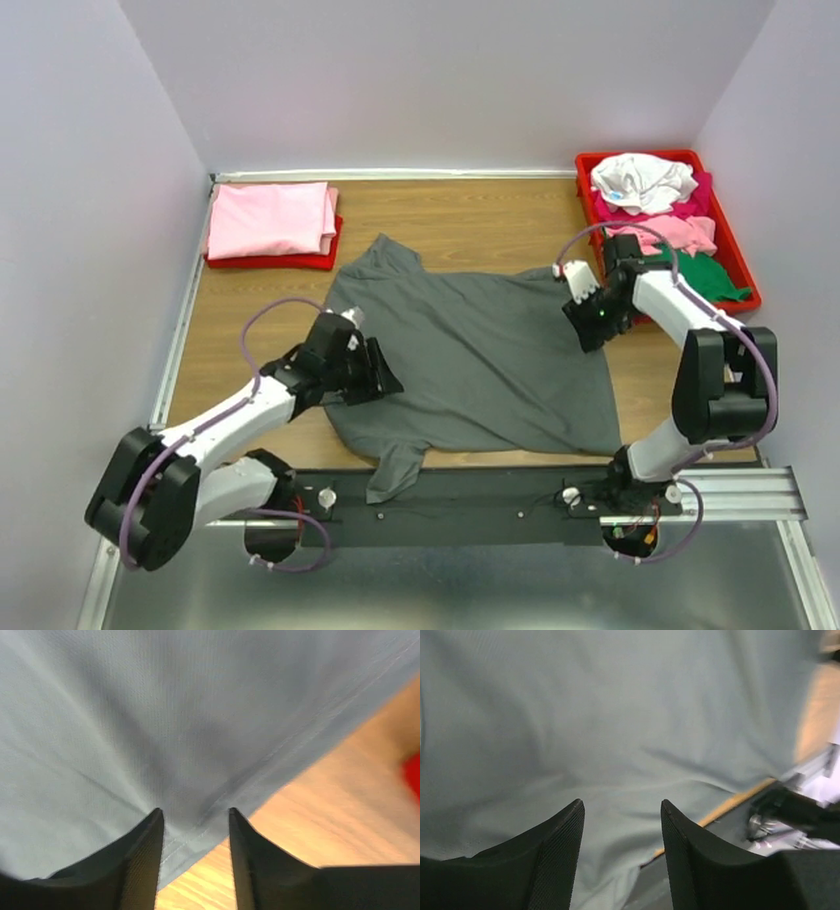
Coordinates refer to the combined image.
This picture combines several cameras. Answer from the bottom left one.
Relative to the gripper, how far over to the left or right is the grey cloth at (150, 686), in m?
Left by 0.019 m

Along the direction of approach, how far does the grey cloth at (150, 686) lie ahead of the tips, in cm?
About 3.8 cm

